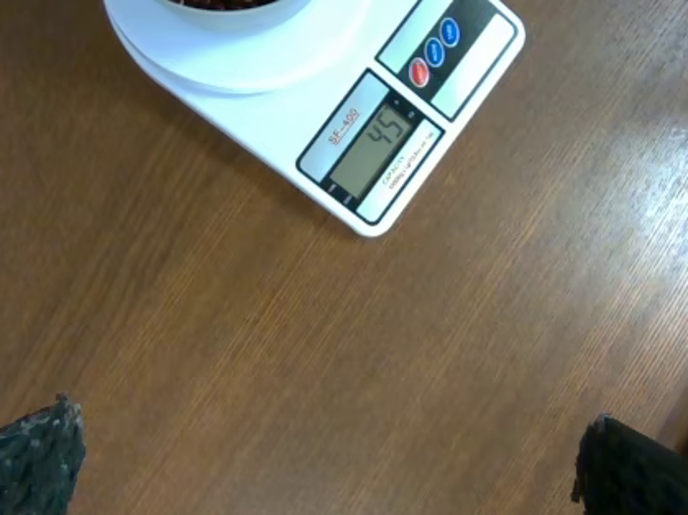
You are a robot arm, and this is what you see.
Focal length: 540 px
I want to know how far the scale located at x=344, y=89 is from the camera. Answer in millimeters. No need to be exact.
about 288 mm
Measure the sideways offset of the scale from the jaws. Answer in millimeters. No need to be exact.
3 mm to the right
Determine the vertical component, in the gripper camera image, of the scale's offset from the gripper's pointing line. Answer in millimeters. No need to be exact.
25 mm up
